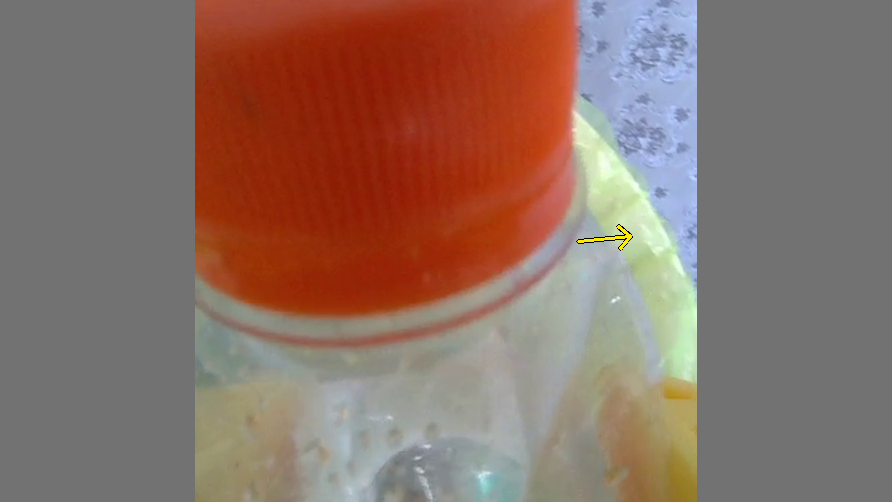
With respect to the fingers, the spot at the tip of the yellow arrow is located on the right.
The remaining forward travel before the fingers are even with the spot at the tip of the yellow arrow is 13.4 cm.
